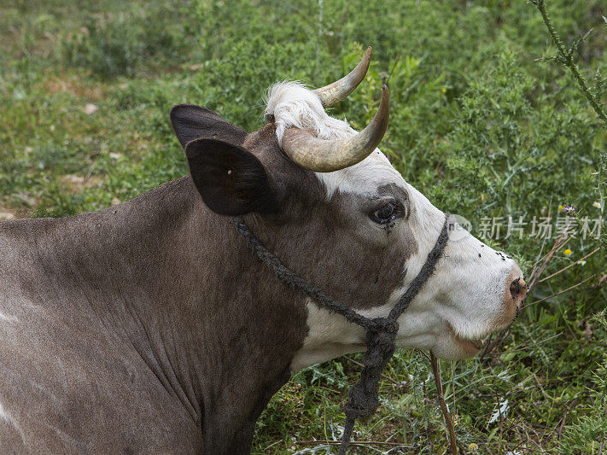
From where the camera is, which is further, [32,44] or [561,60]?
[32,44]

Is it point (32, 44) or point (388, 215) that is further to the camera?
point (32, 44)

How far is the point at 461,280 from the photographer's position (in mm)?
2969

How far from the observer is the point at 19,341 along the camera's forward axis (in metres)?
2.65

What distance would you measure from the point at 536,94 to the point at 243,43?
9.24ft

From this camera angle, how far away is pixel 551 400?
3970 mm

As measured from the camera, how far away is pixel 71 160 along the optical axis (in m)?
6.44

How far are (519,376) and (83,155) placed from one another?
439 centimetres

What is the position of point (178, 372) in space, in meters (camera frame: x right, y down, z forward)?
(-0.52, 0.61, 3.02)

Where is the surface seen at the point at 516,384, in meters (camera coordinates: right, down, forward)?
(1.17, 0.86, 4.00)

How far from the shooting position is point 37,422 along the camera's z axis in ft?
8.23

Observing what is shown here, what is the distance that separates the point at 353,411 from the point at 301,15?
195 inches

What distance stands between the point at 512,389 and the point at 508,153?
1.50m

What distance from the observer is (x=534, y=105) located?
6.49 metres

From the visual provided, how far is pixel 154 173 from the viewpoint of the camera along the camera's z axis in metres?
5.07

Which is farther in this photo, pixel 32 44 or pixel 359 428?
pixel 32 44

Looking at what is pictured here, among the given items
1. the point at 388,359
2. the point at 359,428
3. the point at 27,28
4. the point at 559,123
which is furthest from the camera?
the point at 27,28

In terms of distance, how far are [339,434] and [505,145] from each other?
6.80 ft

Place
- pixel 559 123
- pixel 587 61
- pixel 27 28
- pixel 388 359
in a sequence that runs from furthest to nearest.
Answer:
pixel 27 28 → pixel 587 61 → pixel 559 123 → pixel 388 359

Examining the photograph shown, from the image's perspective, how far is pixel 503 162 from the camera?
15.4ft

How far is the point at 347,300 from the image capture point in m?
2.91

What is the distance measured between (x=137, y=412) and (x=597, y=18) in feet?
22.4

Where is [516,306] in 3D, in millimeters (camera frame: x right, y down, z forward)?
(870, 320, 2968)
